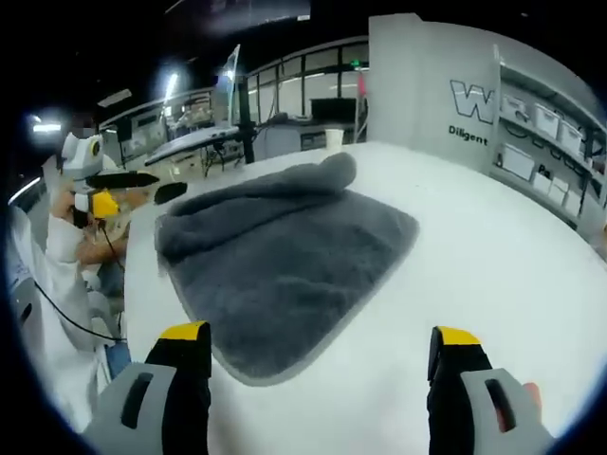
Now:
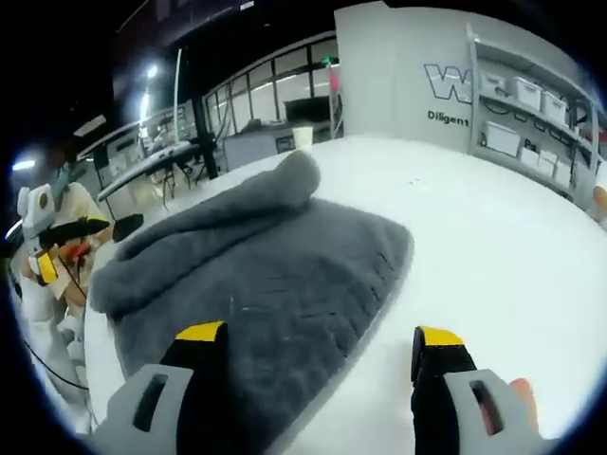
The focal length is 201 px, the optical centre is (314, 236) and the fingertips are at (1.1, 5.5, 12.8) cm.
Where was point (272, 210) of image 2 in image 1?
[320, 192]
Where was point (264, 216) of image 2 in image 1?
[313, 195]
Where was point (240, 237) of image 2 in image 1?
[294, 208]
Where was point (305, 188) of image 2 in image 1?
[347, 178]
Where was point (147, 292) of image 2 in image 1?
[215, 238]
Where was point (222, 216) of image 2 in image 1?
[285, 189]
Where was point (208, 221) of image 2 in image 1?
[273, 191]
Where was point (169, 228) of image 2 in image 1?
[239, 192]
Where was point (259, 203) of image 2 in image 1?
[312, 185]
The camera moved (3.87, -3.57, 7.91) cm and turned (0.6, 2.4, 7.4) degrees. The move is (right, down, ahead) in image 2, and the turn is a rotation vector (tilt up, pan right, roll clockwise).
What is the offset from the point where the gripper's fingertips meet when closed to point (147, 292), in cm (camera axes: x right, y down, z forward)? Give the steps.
In image 1: (215, 238)
Lens distortion: too large to triangulate
Estimated depth ≈ 14.9 cm
Right of the camera ≈ -17.5 cm
Down from the camera ≈ 5.8 cm
From the fingertips = (right, down, depth) - fingertips = (-17.5, 5.8, 14.9) - (1.1, 5.5, 12.8) = (-18.6, 0.3, 2.1) cm
Would the fingertips close on that exact spot? no
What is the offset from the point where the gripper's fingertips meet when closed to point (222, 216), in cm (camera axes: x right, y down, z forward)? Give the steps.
In image 1: (285, 189)
Lens distortion: too large to triangulate
Estimated depth ≈ 20.8 cm
Right of the camera ≈ -10.4 cm
Down from the camera ≈ -2.3 cm
From the fingertips = (right, down, depth) - fingertips = (-10.4, -2.3, 20.8) - (1.1, 5.5, 12.8) = (-11.5, -7.8, 8.0) cm
Would the fingertips close on that exact spot? no
